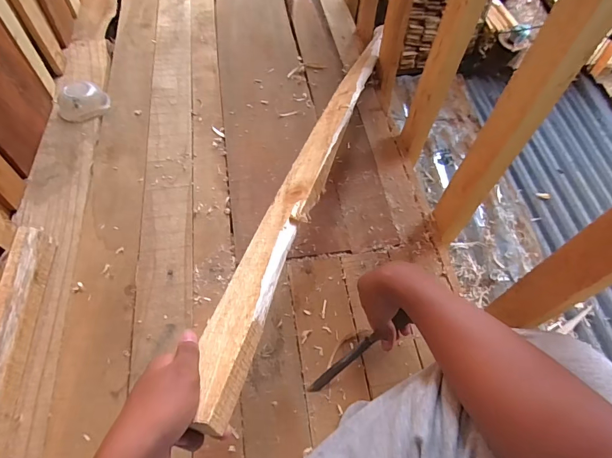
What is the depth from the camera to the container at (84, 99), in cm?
79.2
